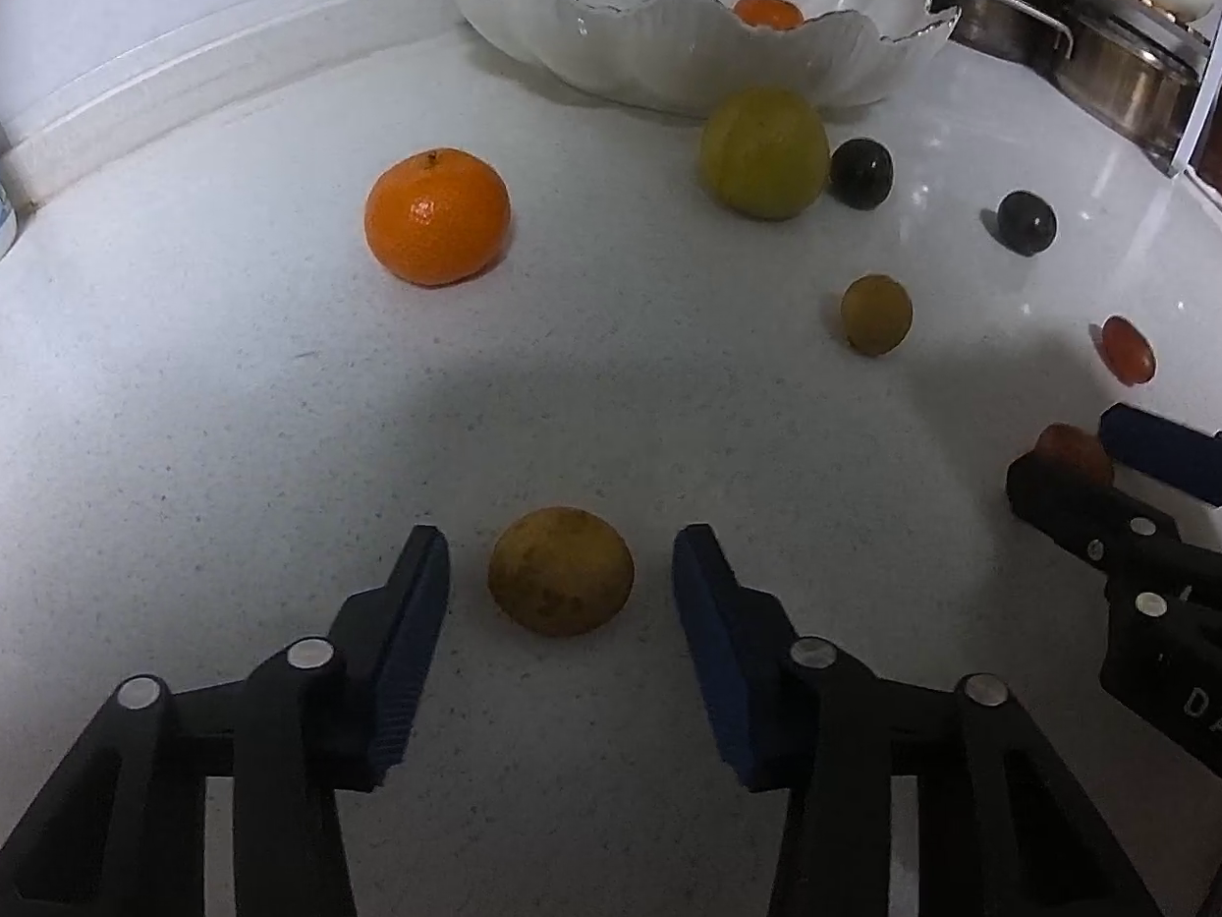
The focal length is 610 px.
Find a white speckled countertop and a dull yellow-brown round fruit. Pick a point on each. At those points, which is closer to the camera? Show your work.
White speckled countertop: at (194, 466), depth ≈ 14.6 cm
Dull yellow-brown round fruit: at (560, 571), depth ≈ 10.7 cm
Comparison: 10.7 < 14.6
Closer: dull yellow-brown round fruit
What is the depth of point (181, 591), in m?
0.123
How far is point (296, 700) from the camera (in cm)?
6.0
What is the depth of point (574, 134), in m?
0.251
